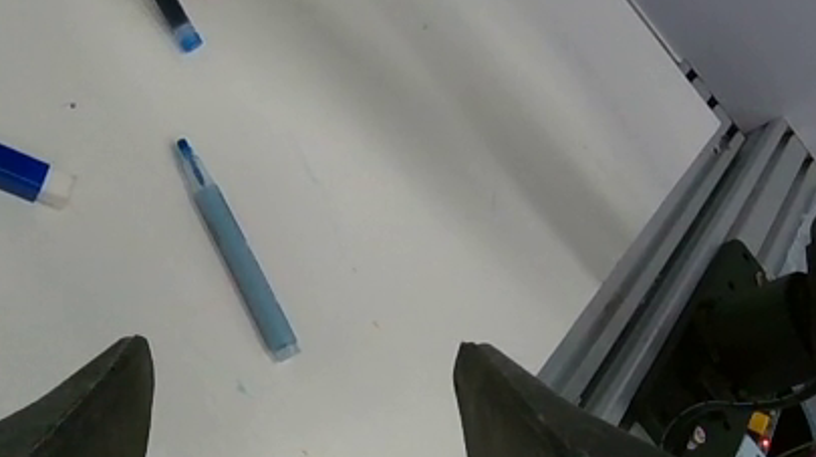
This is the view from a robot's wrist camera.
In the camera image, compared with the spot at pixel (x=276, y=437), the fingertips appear higher.
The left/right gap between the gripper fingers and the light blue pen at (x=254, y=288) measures 27 millimetres to the left.
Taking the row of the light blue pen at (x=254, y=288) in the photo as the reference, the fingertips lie below it.
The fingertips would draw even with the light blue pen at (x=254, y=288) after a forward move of 123 millimetres.
